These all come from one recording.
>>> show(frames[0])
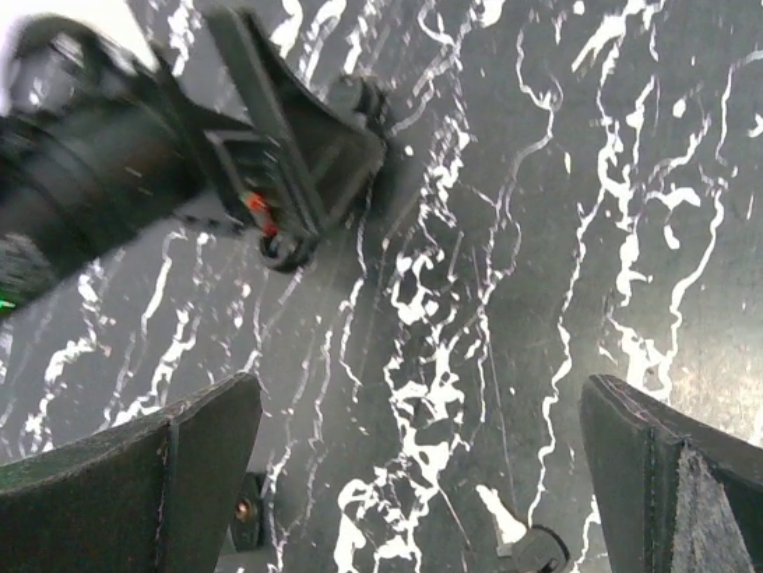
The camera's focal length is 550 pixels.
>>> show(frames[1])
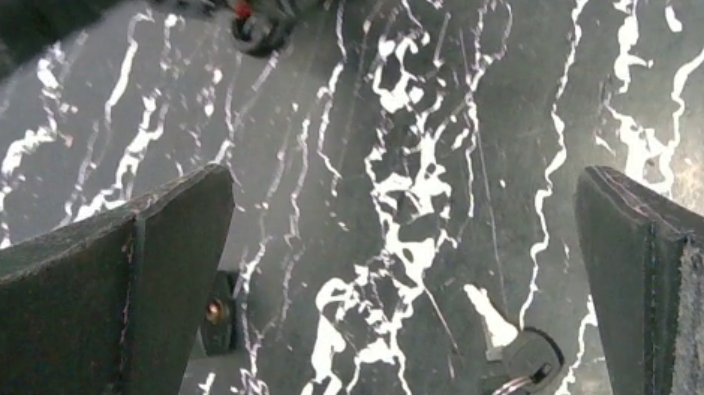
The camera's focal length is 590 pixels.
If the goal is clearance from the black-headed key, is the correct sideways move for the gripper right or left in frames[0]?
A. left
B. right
A.

